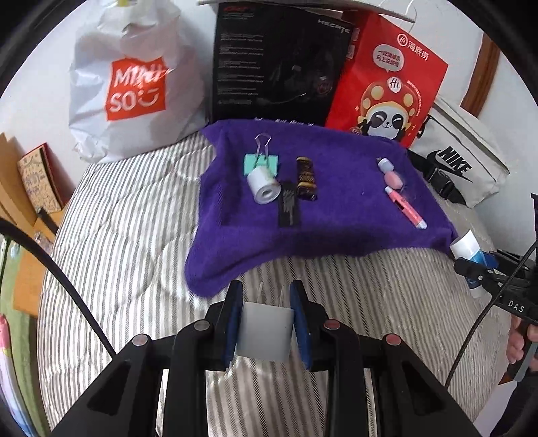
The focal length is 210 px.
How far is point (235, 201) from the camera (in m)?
0.214
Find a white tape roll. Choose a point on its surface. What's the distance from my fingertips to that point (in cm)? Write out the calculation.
Where the fingertips would meet: at (265, 287), depth: about 13.1 cm
White tape roll: at (264, 185), depth: about 21.0 cm
Forward = object depth - fingertip depth = 21.0 - 13.1 = 7.9 cm
Right of the fingertips: about -0.1 cm
Down from the fingertips: about -8.4 cm
Total distance = sqrt(forward^2 + right^2 + down^2) = sqrt(7.9^2 + (-0.1)^2 + (-8.4)^2) = 11.5 cm
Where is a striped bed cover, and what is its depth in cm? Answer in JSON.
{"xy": [127, 229], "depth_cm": 19.5}
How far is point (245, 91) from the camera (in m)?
0.269
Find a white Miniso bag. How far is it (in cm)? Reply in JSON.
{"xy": [137, 85], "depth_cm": 16.2}
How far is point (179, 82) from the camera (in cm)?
19.3
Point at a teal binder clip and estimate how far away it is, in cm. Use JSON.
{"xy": [253, 161], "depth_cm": 24.6}
